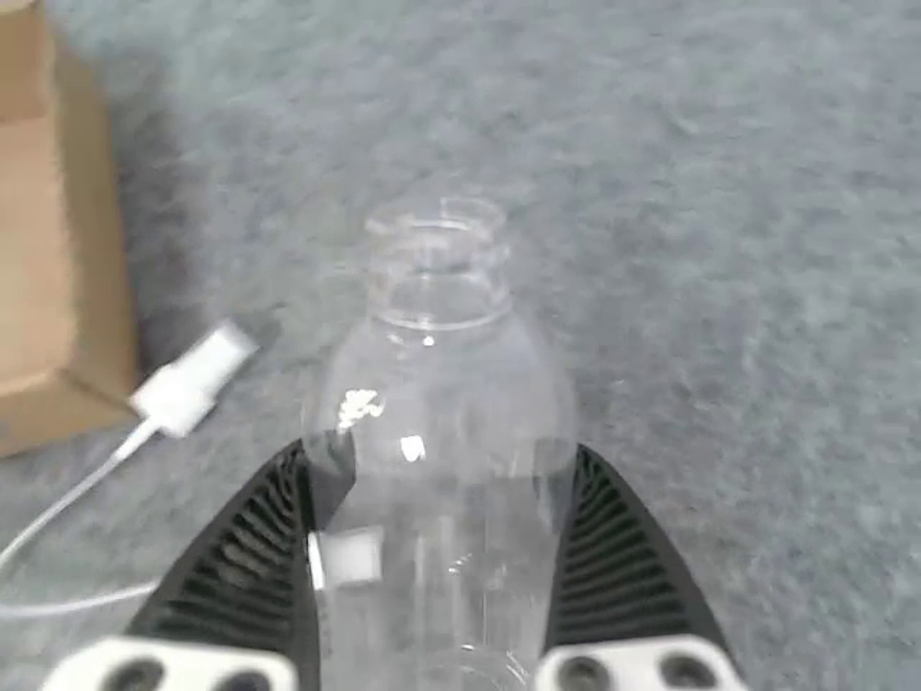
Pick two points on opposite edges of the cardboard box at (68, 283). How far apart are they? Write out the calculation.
Actual span: about 16.3 cm
Opposite edges: (68, 48), (68, 435)
Apparent span = 435 - 48 = 387 px
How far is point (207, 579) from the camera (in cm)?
9.0
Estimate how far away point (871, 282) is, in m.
0.27
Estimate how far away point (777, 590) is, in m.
0.23
